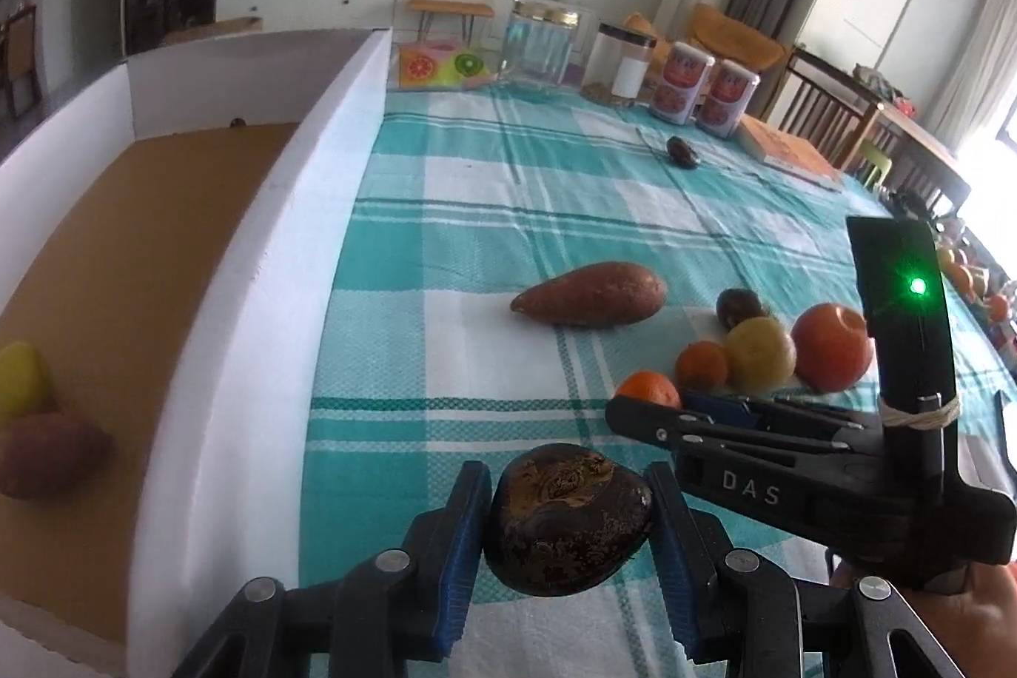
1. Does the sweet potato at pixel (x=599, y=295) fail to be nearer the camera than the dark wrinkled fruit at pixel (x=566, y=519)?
Yes
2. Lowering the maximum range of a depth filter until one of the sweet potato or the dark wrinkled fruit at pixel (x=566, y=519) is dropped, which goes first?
The sweet potato
